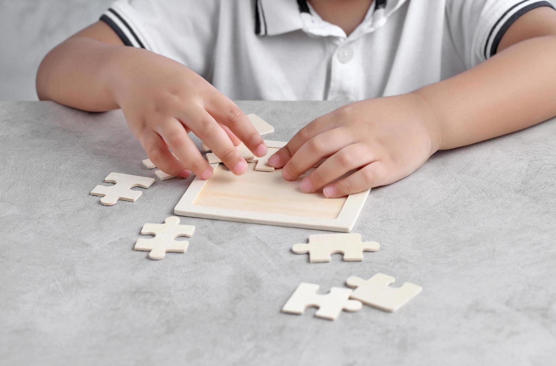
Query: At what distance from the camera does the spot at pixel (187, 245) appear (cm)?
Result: 54.4 cm
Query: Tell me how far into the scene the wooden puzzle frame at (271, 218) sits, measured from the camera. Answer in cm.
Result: 56.8 cm
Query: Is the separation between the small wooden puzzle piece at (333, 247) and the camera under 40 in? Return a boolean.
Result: True
